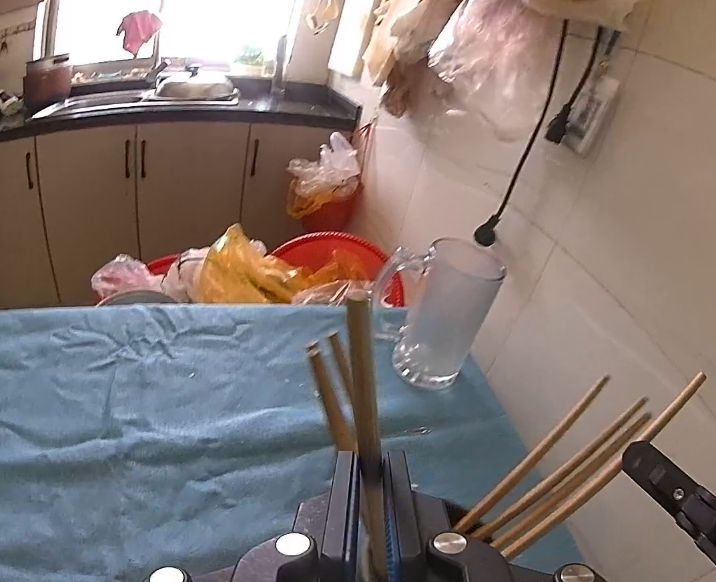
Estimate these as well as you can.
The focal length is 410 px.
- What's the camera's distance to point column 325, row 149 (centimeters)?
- 110.9cm
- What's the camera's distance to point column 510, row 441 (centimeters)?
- 39.9cm
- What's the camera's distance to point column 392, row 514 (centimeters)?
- 8.4cm
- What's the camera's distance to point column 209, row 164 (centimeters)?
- 122.9cm
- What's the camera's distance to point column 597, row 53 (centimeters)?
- 41.1cm
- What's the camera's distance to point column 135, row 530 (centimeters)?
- 23.8cm
